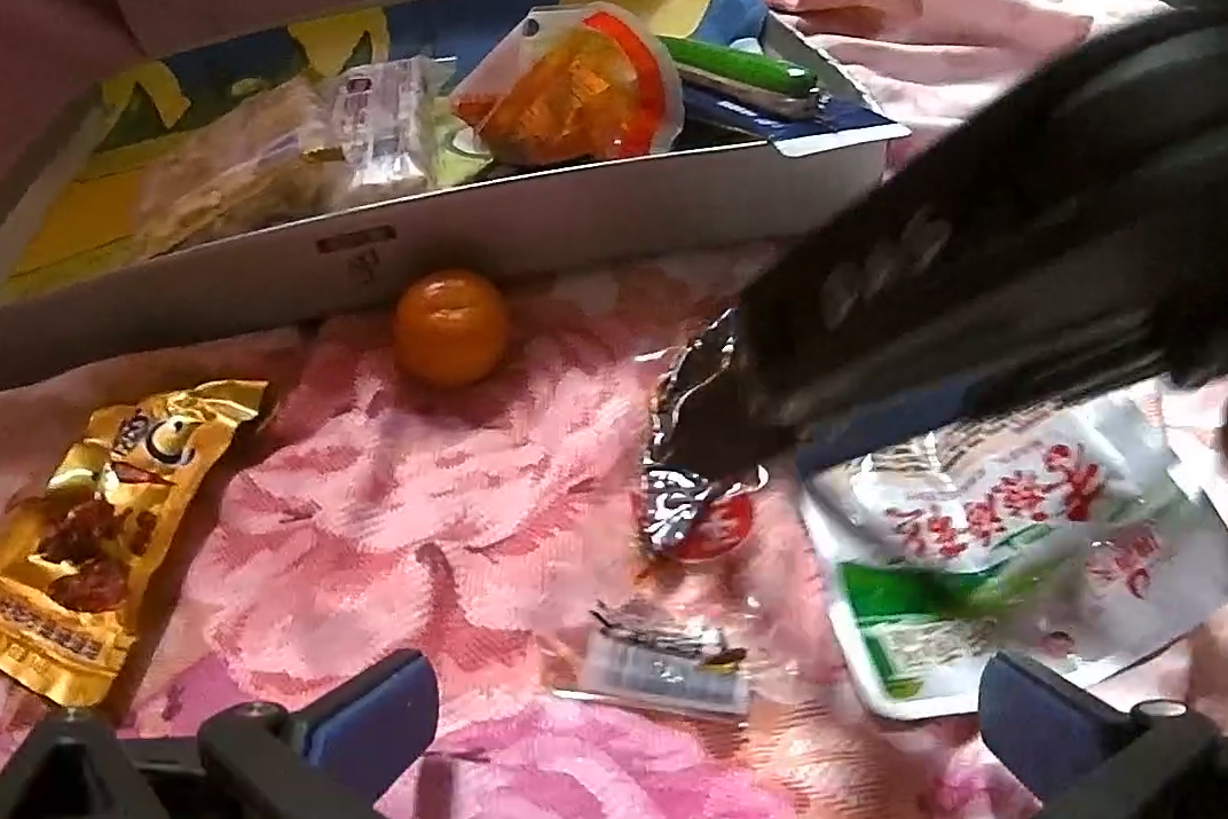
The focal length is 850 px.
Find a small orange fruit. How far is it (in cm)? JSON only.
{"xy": [451, 316], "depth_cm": 22.7}
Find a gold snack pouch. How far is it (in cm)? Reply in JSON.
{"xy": [57, 596], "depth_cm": 17.1}
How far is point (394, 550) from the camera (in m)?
0.194
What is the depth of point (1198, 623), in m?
0.176
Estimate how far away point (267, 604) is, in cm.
17.9
